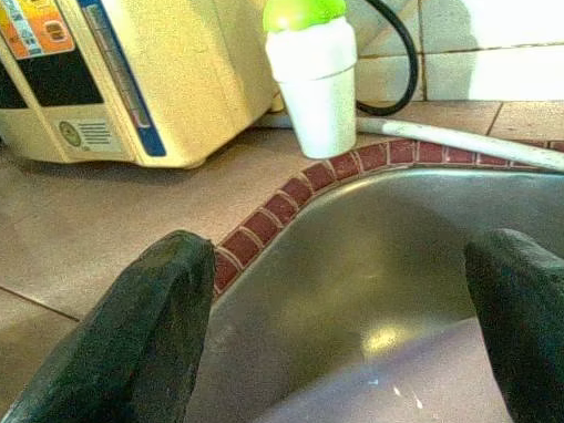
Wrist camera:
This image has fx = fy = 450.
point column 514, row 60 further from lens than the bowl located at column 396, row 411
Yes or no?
Yes.

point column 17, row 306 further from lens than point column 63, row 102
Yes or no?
No.

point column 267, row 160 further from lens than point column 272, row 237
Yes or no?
Yes.

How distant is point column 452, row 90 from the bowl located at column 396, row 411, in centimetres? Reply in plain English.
About 23.0cm.

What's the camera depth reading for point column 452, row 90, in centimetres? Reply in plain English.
Approximately 31.6cm.

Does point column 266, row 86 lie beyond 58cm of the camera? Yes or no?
No.

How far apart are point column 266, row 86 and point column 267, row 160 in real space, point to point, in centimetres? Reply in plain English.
The distance is about 6.2cm.

